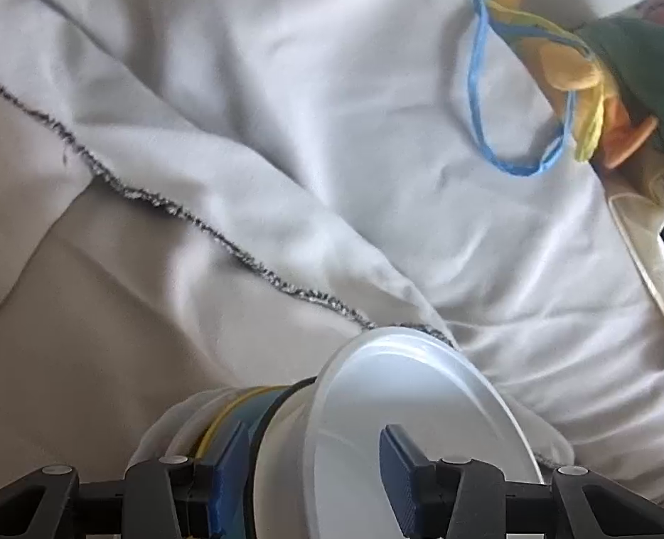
Give me the depth of the surface at <173, 188>. [m] Round it. -> 0.39
Estimate how far from the lens the surface at <84, 27> is. [m] Round it. -> 0.42
how far away is the surface at <281, 202> from the camera in this shot
[m] Round it. -> 0.46
Can you estimate how far the surface at <390, 183> is from the surface at <151, 28> (m)? Round it. -> 0.27
